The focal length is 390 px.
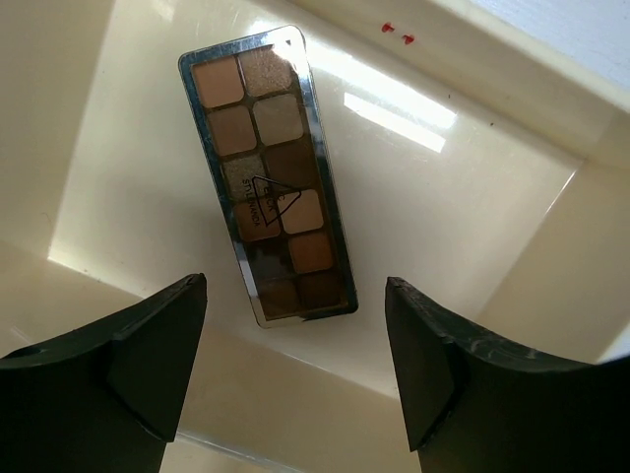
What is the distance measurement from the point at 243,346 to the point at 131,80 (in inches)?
5.43

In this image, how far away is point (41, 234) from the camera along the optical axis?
0.597 ft

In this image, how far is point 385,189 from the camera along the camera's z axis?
0.592 ft

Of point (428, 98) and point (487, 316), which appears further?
point (487, 316)

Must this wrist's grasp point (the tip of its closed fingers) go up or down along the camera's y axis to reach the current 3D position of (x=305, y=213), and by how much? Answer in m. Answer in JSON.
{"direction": "up", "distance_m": 0.029}

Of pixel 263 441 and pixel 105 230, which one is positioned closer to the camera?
pixel 263 441

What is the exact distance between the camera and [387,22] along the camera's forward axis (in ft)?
0.404

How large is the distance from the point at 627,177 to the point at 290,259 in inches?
5.52

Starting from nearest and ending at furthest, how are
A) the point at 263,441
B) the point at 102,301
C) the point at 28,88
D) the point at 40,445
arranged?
the point at 40,445, the point at 28,88, the point at 263,441, the point at 102,301

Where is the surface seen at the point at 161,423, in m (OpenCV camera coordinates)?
(-0.041, 0.051, 0.107)

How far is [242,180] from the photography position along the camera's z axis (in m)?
0.171

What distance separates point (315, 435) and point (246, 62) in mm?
162

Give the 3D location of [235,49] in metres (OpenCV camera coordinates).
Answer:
(-0.029, -0.077, 0.155)

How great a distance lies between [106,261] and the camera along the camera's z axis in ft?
0.642

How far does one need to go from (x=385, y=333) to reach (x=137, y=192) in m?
0.144

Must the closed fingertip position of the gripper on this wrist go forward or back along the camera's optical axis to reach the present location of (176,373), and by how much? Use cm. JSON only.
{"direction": "back", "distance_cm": 3.1}

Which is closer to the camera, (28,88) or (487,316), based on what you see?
(28,88)

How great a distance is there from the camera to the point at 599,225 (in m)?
0.155

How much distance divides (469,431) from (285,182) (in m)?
0.125

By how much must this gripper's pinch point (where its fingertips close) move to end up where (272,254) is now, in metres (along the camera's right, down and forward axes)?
(-0.011, -0.010, 0.034)

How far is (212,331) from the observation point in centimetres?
20.4

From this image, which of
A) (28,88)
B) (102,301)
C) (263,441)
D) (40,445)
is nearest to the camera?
(40,445)

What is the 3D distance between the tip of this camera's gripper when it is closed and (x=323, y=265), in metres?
0.039

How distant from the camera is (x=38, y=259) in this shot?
188mm

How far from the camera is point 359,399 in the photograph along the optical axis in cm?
20.9

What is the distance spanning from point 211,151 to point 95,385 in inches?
4.50

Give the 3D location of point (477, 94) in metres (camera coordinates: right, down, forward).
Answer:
(0.069, -0.059, 0.156)
